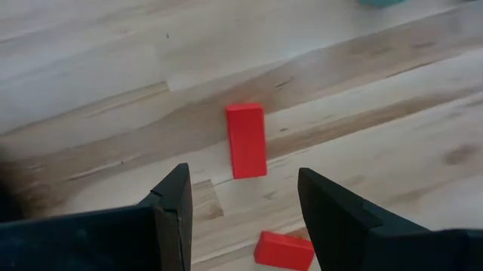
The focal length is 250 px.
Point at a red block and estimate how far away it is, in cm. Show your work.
Pixel: (284, 251)
Endpoints: (256, 246), (312, 257)
Apparent size = √((312 − 256)² + (257 − 246)²) = 57 px
Actual size ≈ 6.3 cm
Depth = focal length × actual size ÷ apparent size = 250 × 6.3 ÷ 57 = 27.6 cm
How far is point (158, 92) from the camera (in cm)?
21.1
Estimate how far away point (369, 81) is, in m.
0.233
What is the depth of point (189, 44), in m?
0.204
